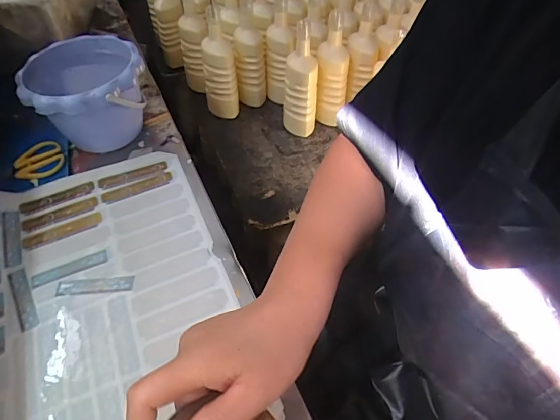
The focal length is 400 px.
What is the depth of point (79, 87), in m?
0.49
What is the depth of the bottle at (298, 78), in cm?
87.0
